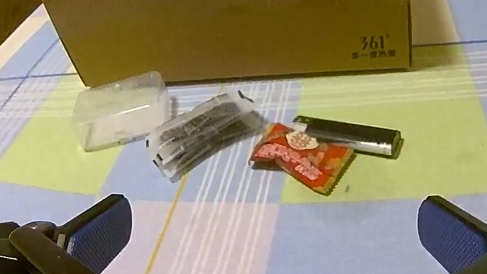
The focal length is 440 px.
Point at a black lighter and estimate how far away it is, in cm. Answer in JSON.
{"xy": [349, 135], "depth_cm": 30.9}
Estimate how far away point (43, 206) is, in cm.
31.8
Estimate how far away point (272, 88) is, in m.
0.390
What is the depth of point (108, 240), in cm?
10.4
